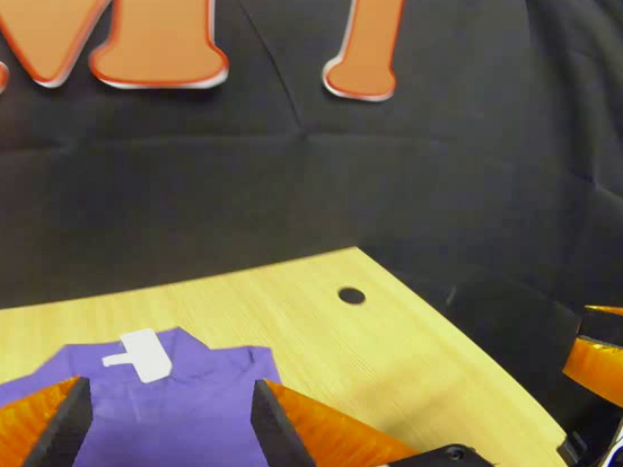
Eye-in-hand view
Check the photo: how much farther is the wooden table at (380, 361) than the spot at (383, 413)? Answer in a sentence.
Depth-wise, the wooden table at (380, 361) exceeds the spot at (383, 413) by 10.0 cm.

For the log: distance between the purple garment at (160, 463) and the wooden table at (380, 361)? Answer in a sentence.
The purple garment at (160, 463) and the wooden table at (380, 361) are 38.5 cm apart.

Please determine how far apart the spot at (114, 182) and the spot at (167, 313) are. Answer in a sentence.
The Euclidean distance from the spot at (114, 182) to the spot at (167, 313) measures 28.2 cm.

